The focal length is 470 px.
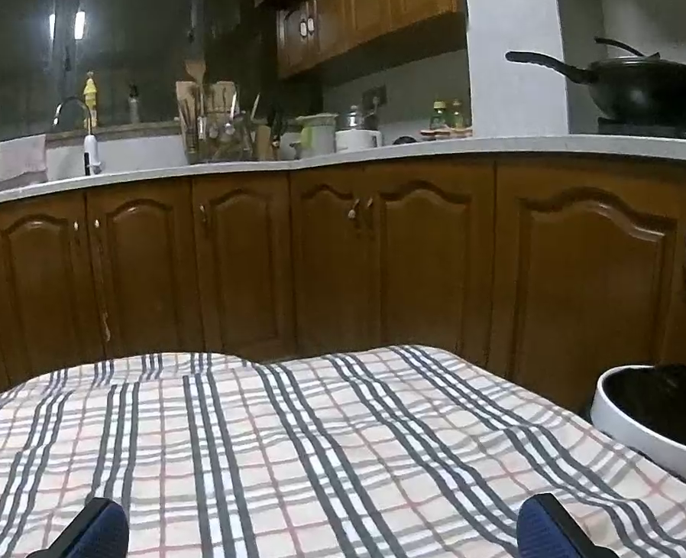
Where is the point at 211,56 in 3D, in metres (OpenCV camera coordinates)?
(-0.627, -1.143, 2.123)

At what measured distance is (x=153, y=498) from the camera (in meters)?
0.271

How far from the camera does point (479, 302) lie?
39.52 inches

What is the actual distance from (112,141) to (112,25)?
678mm

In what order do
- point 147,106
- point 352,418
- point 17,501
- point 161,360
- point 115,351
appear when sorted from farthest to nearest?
point 147,106, point 115,351, point 161,360, point 352,418, point 17,501

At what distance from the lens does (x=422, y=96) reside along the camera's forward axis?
1.838m

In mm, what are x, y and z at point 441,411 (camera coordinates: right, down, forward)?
(88, 114, 397)

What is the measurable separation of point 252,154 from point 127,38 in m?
0.900

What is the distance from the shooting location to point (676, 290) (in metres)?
0.615

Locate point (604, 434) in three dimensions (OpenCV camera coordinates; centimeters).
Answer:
(20.2, 10.9, 30.6)

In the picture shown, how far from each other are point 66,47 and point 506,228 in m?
2.076

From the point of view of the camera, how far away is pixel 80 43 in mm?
1789

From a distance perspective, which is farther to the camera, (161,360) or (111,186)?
(111,186)

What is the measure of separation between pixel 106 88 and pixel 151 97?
217 mm

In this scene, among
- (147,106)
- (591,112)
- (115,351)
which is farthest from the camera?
(147,106)

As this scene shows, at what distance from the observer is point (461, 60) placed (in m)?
1.634

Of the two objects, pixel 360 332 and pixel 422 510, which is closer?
pixel 422 510

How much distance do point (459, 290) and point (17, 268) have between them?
4.204 ft

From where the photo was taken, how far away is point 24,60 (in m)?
1.658

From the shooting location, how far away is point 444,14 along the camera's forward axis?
1.291 meters

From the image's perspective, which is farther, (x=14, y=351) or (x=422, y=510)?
(x=14, y=351)

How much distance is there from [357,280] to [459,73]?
3.041 ft

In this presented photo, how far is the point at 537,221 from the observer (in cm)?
84.5
